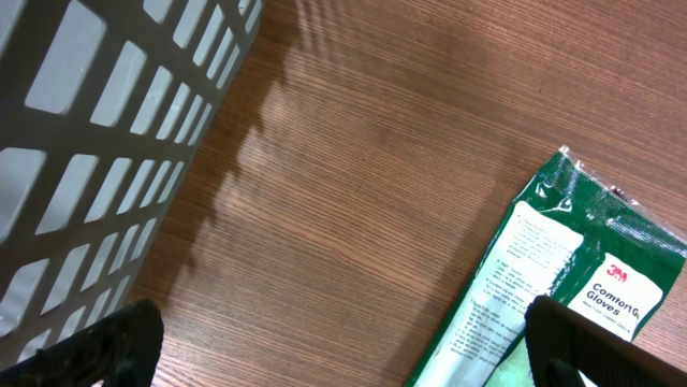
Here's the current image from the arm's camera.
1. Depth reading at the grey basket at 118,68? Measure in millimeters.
Looking through the camera, the grey basket at 118,68 is about 102 mm away.
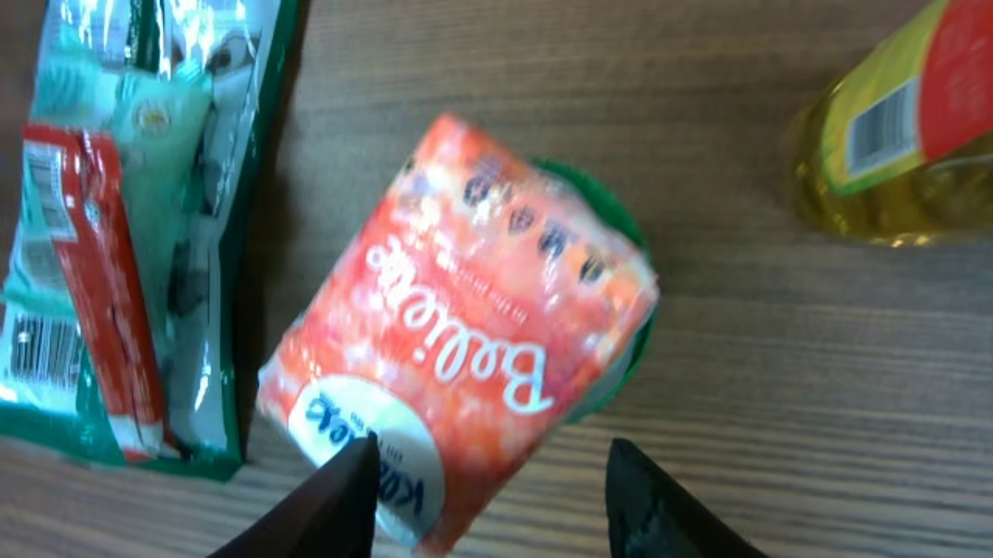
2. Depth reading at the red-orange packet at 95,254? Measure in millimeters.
Looking through the camera, the red-orange packet at 95,254 is about 182 mm away.
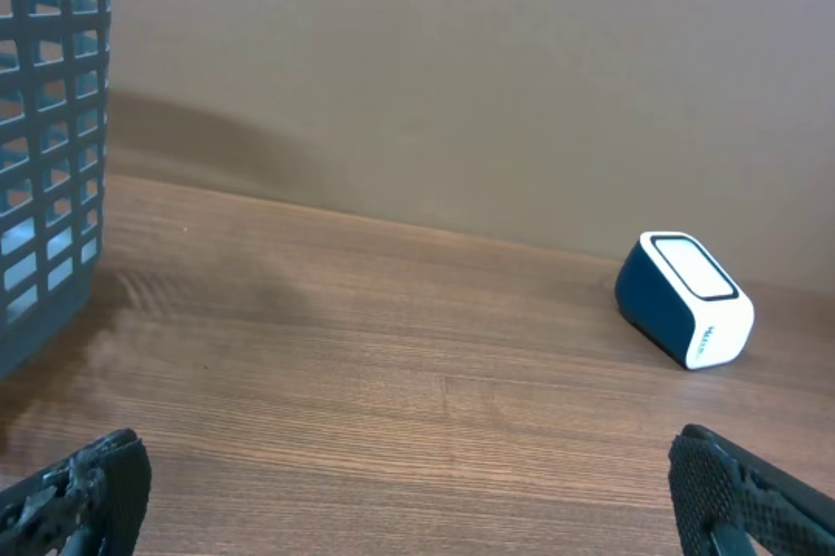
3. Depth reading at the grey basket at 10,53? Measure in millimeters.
Looking through the camera, the grey basket at 10,53 is about 243 mm away.
